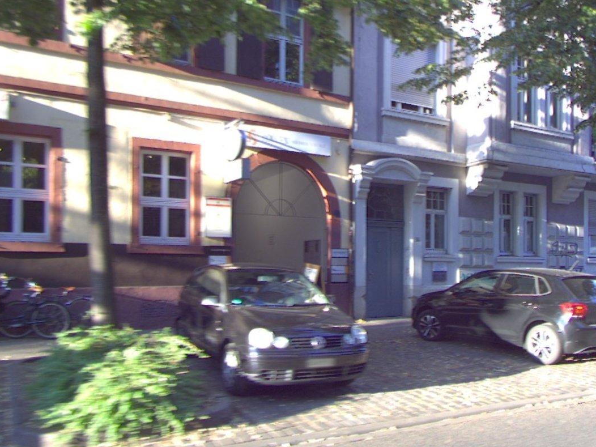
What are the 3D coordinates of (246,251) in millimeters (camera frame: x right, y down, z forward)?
(-1719, 920, 18891)

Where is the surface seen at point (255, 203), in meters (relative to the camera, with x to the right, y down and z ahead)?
(-1.38, -0.63, 18.34)

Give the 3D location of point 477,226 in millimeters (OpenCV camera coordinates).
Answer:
(5223, 95, 15925)

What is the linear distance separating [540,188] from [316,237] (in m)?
7.76

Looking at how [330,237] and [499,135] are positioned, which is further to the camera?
[499,135]

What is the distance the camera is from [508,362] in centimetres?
834

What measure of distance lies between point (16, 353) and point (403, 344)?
6224mm

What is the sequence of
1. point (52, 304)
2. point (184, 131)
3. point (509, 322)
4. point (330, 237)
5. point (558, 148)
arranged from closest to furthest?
point (509, 322)
point (52, 304)
point (184, 131)
point (330, 237)
point (558, 148)

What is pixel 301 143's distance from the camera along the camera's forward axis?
43.2 ft

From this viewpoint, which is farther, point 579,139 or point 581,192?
point 581,192

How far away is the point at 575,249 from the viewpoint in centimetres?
1799

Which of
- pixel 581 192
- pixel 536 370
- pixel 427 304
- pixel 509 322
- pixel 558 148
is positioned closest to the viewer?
pixel 536 370

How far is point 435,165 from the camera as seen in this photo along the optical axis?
50.1ft

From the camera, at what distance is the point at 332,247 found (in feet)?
44.8

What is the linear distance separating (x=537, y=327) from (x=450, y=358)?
1445 mm

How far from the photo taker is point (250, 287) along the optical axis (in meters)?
8.79

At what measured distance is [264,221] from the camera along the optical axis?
1771 cm

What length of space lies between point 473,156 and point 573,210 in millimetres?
5313

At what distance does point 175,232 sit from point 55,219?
113 inches

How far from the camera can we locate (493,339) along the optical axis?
9.87m

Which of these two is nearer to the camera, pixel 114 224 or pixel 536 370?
pixel 536 370

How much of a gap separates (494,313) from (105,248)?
6.23m

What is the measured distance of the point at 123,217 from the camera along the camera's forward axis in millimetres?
11410
